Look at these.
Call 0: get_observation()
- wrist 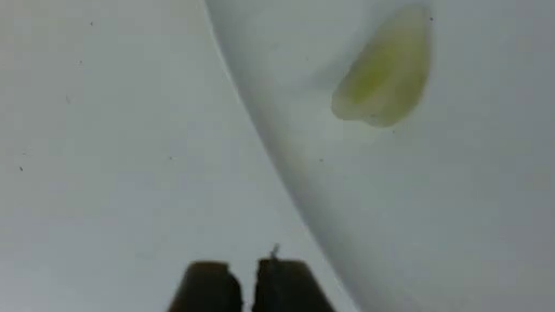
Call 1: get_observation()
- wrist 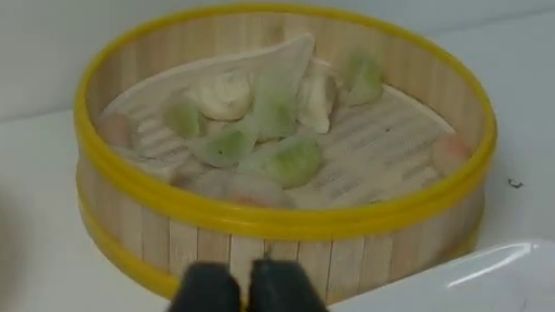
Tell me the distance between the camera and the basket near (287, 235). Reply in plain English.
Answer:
Around 20.1 inches.
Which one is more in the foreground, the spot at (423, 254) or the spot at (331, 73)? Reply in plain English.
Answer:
The closer one is the spot at (423, 254).
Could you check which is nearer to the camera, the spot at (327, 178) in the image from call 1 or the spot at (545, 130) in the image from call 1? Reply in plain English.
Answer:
the spot at (327, 178) in the image from call 1
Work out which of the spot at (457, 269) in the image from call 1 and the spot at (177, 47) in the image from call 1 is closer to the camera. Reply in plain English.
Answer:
I'd say the spot at (457, 269) in the image from call 1.
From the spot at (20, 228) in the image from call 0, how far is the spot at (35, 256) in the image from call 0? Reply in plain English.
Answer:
Best guess: 0.5 inches.
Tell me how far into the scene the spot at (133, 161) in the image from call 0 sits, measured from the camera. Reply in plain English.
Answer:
Close to 16.5 inches.
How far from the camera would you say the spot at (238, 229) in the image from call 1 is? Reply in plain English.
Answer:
20.0 inches from the camera.
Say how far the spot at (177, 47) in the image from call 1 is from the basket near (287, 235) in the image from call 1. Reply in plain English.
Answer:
About 9.1 inches, straight-line.
